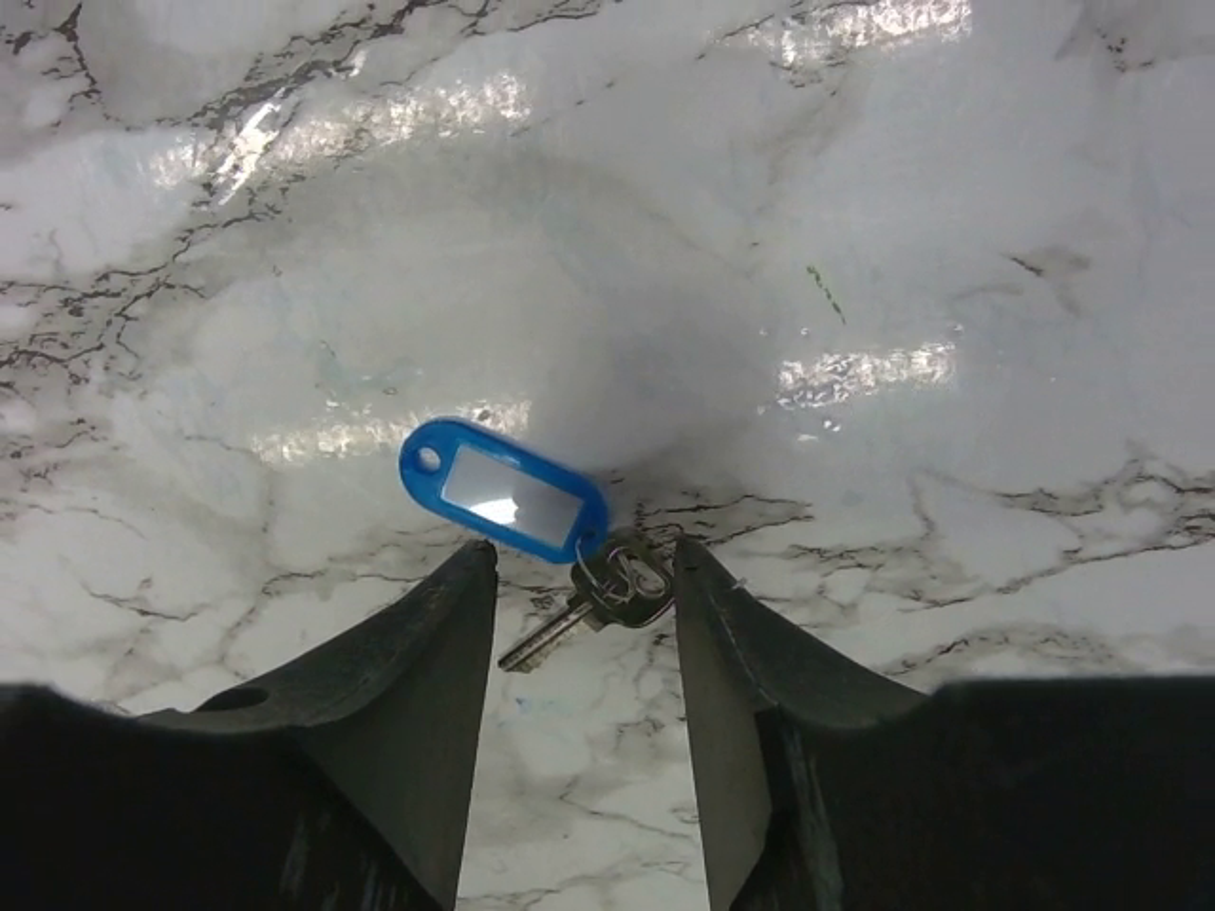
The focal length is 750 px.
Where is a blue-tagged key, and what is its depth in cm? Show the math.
Location: (466, 473)
Edge pixels: (403, 445), (605, 537)
Apparent size = √((605 - 403)² + (537 - 445)²) = 222 px
Physical size ≈ 5.0 cm
Depth = focal length × physical size / apparent size = 750 × 5.0 / 222 = 16.9 cm
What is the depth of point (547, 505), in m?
0.168
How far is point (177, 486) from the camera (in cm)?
17.9
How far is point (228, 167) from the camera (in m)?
0.147
